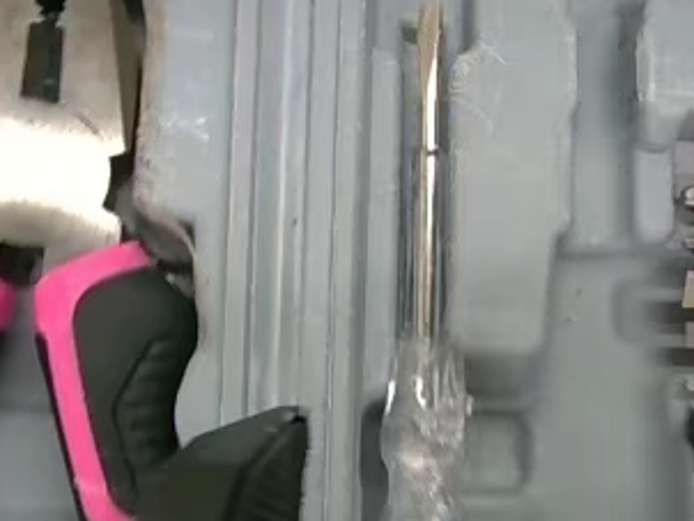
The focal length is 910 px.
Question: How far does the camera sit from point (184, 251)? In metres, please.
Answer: The camera is 0.135 metres from point (184, 251).

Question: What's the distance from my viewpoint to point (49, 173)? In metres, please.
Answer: About 0.133 metres from the camera.

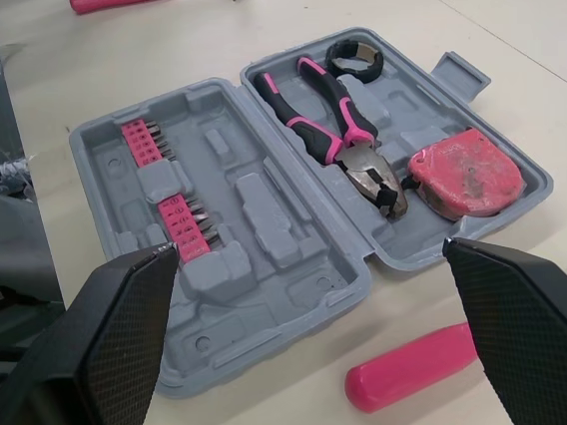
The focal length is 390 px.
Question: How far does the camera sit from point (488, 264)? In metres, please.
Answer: The camera is 0.081 metres from point (488, 264).

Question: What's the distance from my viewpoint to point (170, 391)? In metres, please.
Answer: About 0.169 metres from the camera.

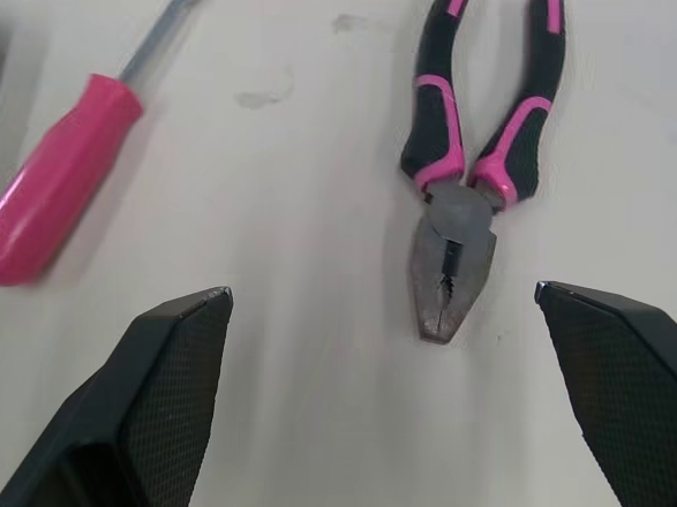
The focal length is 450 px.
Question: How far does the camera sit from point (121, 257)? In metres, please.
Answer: The camera is 0.169 metres from point (121, 257).

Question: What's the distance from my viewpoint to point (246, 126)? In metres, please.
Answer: About 0.187 metres from the camera.

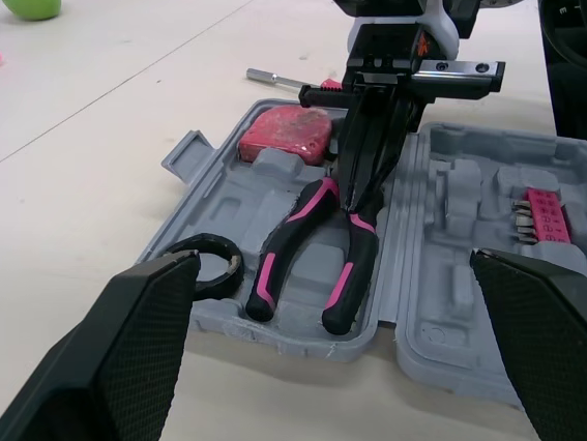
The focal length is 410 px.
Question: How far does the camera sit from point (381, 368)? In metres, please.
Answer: The camera is 0.175 metres from point (381, 368).

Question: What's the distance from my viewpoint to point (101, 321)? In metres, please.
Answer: About 0.065 metres from the camera.

